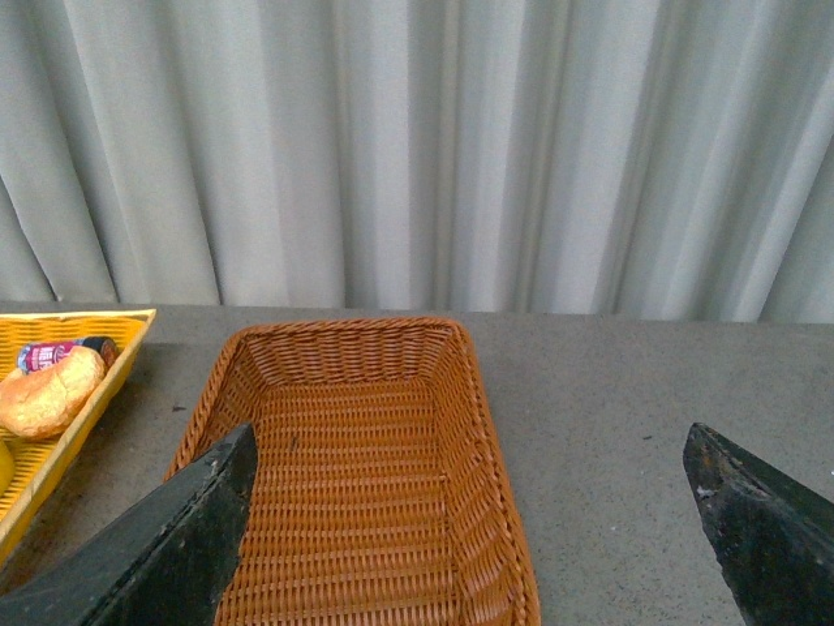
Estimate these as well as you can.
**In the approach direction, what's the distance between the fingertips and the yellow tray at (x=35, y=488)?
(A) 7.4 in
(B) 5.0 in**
A

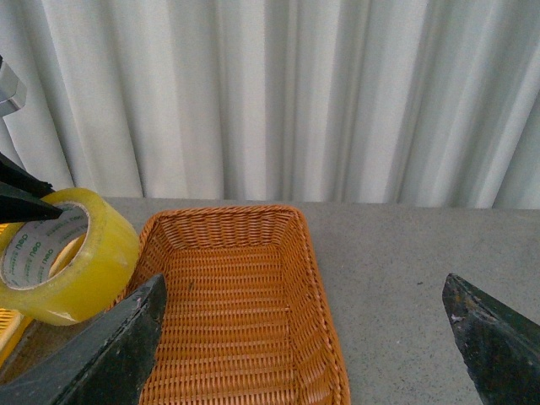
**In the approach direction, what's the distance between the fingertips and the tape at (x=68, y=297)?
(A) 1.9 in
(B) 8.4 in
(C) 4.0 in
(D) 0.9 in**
C

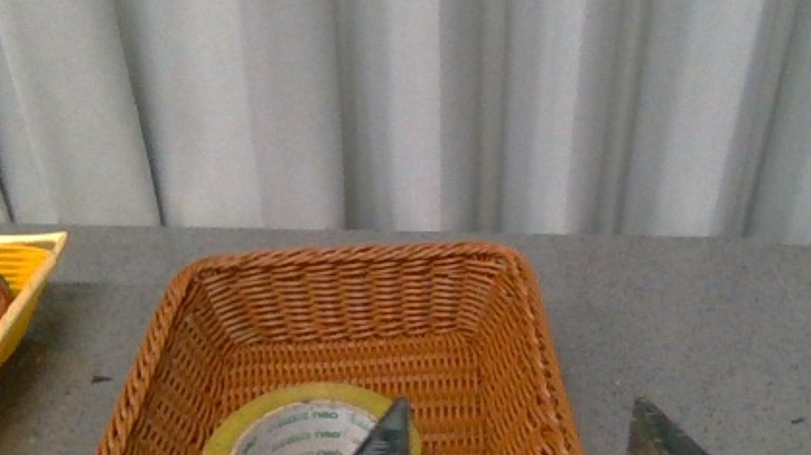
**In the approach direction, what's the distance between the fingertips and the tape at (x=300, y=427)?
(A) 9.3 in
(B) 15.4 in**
A

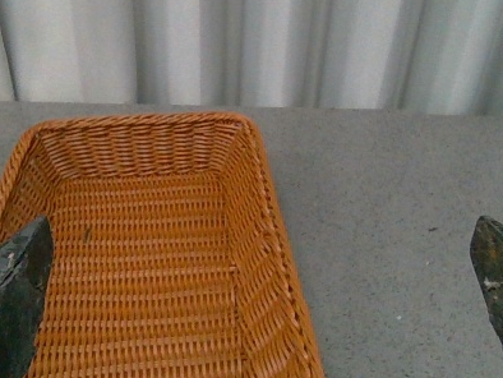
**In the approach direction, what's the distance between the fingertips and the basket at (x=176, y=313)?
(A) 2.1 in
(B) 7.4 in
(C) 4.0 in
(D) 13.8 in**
B

